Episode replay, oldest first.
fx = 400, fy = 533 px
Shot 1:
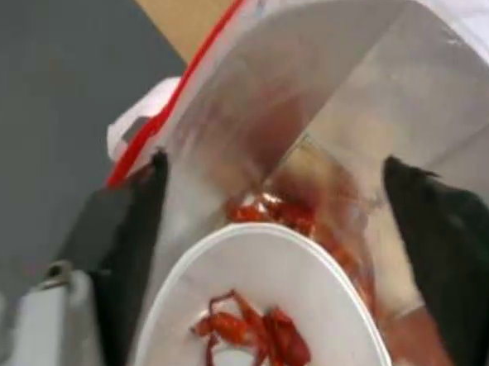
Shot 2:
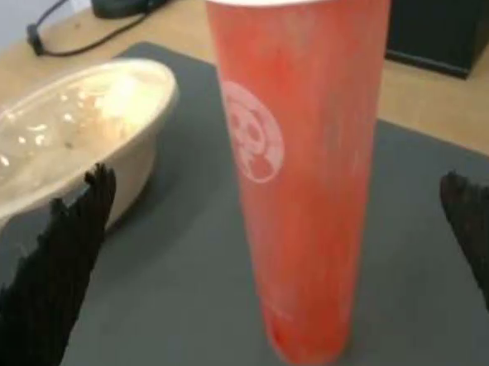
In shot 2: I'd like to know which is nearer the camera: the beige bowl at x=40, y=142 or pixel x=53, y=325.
Pixel x=53, y=325.
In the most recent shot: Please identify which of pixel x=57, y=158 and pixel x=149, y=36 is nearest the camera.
Pixel x=57, y=158, I think.
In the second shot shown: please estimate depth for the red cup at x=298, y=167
15.8 centimetres.
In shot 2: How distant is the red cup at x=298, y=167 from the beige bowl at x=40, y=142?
Roughly 28.6 centimetres.
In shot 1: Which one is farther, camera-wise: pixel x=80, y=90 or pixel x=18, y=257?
My answer is pixel x=80, y=90.
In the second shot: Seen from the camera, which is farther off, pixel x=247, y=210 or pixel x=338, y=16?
Pixel x=247, y=210 is further.
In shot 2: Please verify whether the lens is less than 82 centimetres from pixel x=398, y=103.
Yes
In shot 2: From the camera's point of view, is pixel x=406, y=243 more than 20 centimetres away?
Yes
